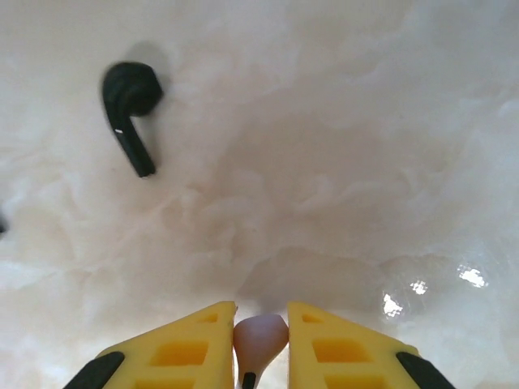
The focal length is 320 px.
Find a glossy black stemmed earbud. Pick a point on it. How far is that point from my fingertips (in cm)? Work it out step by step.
Where the fingertips would meet: pixel (261, 318), depth ≈ 9.3 cm
Glossy black stemmed earbud: pixel (132, 91), depth ≈ 8.7 cm
Ahead = object depth - fingertip depth = 8.7 - 9.3 = -0.6 cm
Right of the fingertips ≈ -3.5 cm
Down from the fingertips ≈ -6.4 cm
Distance = √(ahead² + right² + down²) = √((-0.6)² + (-3.5)² + (-6.4)²) = 7.3 cm
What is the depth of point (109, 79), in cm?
8.7
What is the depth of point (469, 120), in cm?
8.6
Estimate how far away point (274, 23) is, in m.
0.089
